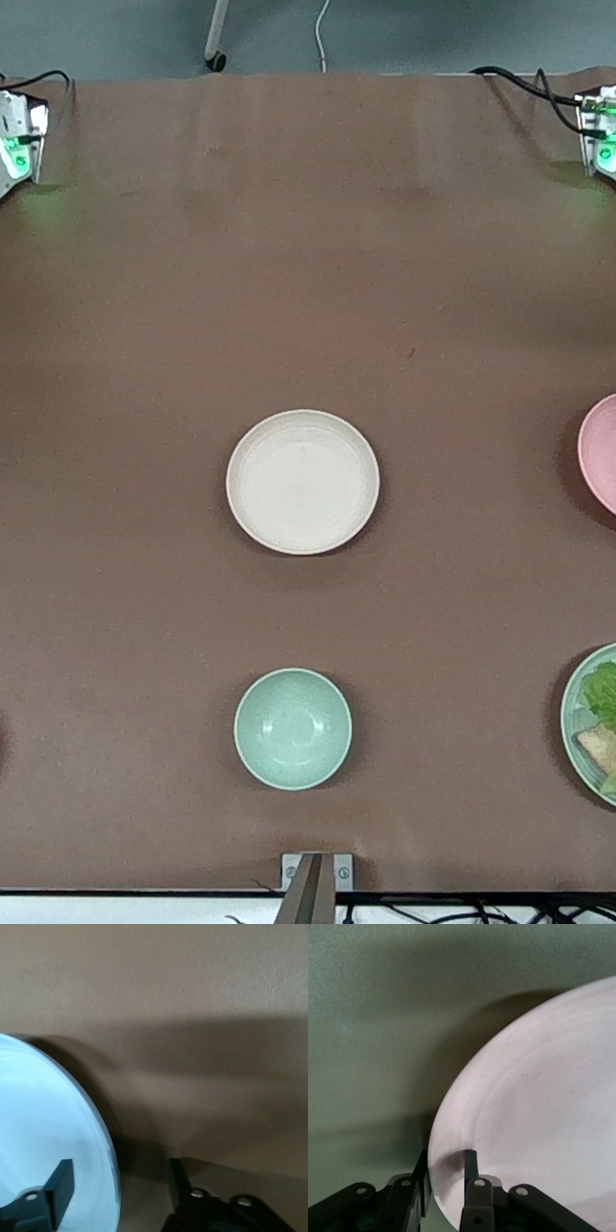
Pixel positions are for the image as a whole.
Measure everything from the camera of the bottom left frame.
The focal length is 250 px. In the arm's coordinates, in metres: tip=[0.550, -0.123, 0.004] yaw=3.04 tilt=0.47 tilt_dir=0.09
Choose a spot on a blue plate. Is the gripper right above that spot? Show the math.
Blue plate: pixel (7, 1123)
Spot straight below the gripper: (120, 1169)
Error right in the picture ~ -0.114 m
Error up in the picture ~ 0.012 m
Picture right, in the arm's axes = (cos(yaw), sin(yaw)) = (cos(3.04), sin(3.04)) = (-0.995, 0.101)
Picture up, in the arm's axes = (-sin(yaw), cos(yaw)) = (-0.101, -0.995)
Move = error right * picture right + error up * picture up = -0.114 * (-0.995, 0.101) + 0.012 * (-0.101, -0.995) = (0.112, -0.023) m
Goal = tip + move = (0.550, -0.123) + (0.112, -0.023) = (0.662, -0.146) m
Distance to move = sqrt(0.112**2 + (-0.023)**2) = 0.114 m
Lined up (within 0.02 m)? 0.114 >= 0.02, so no
